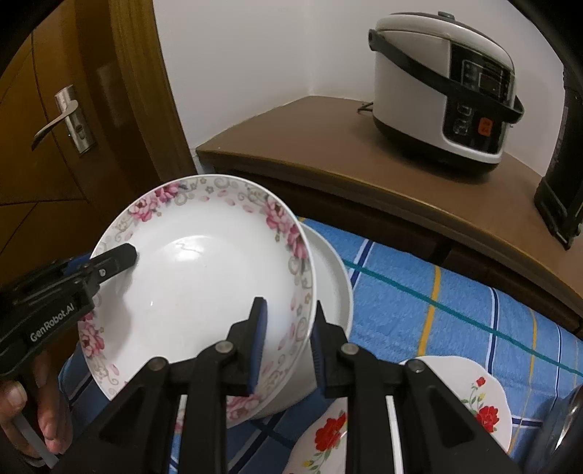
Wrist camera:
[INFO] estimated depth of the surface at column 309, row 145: 27.6 cm
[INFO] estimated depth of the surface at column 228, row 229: 16.1 cm
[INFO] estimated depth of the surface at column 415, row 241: 22.1 cm
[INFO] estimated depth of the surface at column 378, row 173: 22.0 cm
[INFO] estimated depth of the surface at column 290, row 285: 13.0 cm
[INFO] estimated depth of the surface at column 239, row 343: 8.1 cm
